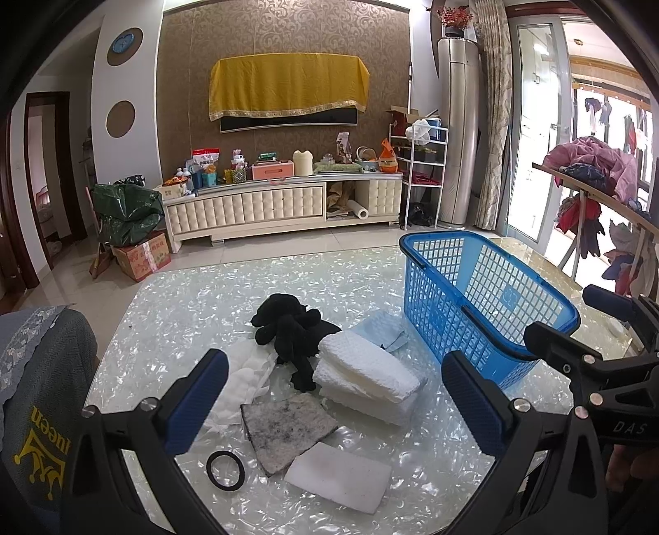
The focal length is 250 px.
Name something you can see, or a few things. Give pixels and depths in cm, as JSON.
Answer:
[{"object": "pearly bench", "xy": [173, 325], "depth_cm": 38.0}]

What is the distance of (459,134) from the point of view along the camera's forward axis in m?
1.561

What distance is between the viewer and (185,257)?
147.6 cm

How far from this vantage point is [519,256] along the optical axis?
2.024 feet

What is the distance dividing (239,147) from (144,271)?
1094 millimetres

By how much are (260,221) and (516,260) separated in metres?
1.567

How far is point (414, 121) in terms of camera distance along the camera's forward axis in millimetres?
1517

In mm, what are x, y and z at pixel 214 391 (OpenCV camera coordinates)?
(-50, 49, 91)

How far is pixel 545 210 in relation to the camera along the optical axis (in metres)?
1.418

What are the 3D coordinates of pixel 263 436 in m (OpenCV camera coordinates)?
(-0.077, 0.177, 0.230)

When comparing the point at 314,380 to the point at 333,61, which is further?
the point at 333,61

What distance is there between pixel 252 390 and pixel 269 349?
2.57 inches

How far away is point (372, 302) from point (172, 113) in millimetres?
1982

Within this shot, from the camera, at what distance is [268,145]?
164.2 centimetres

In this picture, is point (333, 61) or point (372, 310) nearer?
point (372, 310)

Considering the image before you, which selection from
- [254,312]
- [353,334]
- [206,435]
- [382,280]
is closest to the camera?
[206,435]

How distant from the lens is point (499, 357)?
0.203 meters

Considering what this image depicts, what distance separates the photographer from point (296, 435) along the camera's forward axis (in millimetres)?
234
